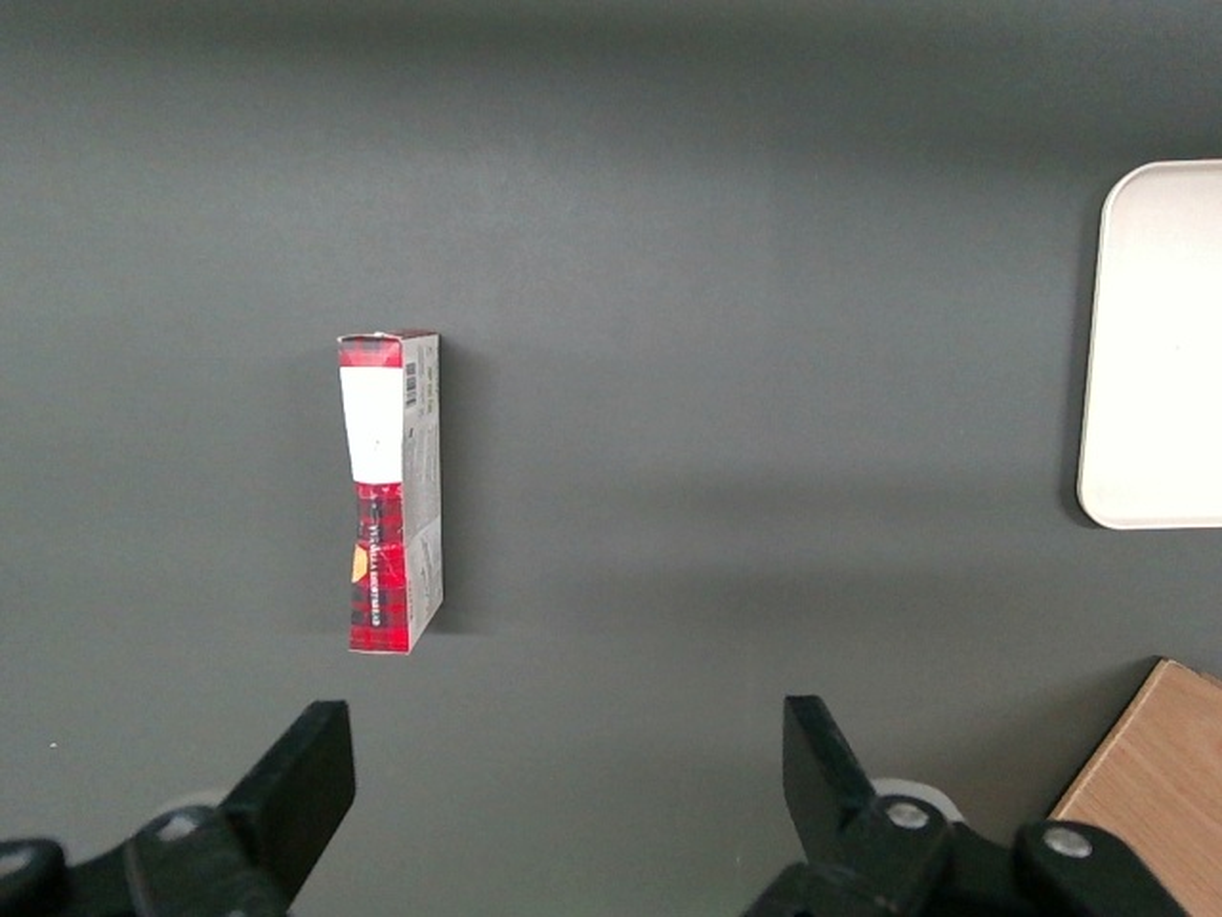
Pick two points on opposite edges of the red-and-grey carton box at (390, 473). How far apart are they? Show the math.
Actual size ≈ 20.0 cm
Edges: (388, 333), (393, 652)
Size in the image = √((393 − 388)² + (652 − 333)²) = 319 px
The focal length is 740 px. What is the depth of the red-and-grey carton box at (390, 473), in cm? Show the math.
Depth = focal length × actual size ÷ size in the image = 740 × 20.0 ÷ 319 = 46.4 cm
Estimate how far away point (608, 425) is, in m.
0.540
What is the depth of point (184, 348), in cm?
52.3
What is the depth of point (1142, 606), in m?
0.569
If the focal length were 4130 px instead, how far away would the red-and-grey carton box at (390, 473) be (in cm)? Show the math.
Depth = focal length × actual size ÷ size in the image = 4130 × 20.0 ÷ 319 = 258.9 cm
